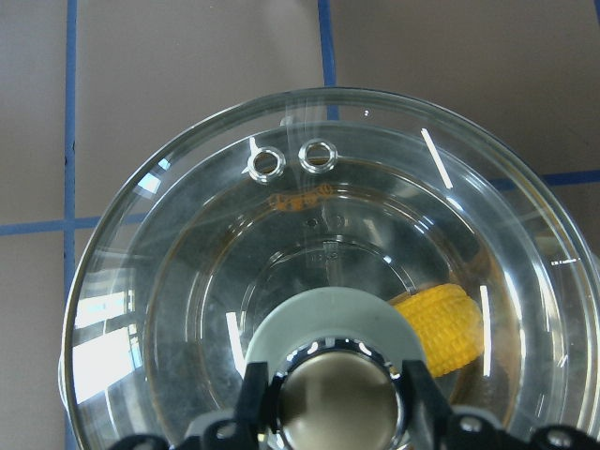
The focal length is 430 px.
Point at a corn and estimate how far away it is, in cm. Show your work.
Location: (441, 328)
Endpoints: (426, 289), (468, 363)
Size in pixels = √((468 - 426)² + (363 - 289)²) = 85 px
Real size ≈ 4.6 cm
Depth = focal length · real size / size in pixels = 430 · 4.6 / 85 = 23.3 cm
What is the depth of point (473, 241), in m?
0.23
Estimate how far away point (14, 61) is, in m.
0.42
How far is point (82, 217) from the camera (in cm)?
38.9
